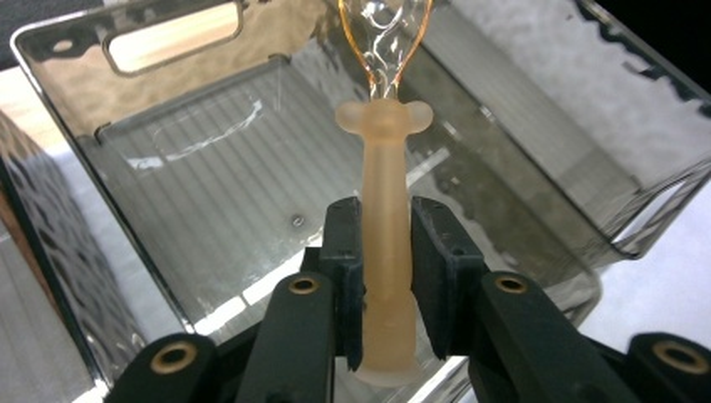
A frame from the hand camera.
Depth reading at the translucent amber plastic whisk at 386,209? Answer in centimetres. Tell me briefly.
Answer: Somewhere near 8.2 centimeters.
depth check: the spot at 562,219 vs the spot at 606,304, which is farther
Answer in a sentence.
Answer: I think the spot at 606,304.
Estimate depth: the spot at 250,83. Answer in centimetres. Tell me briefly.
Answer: Estimated at 27.5 centimeters.
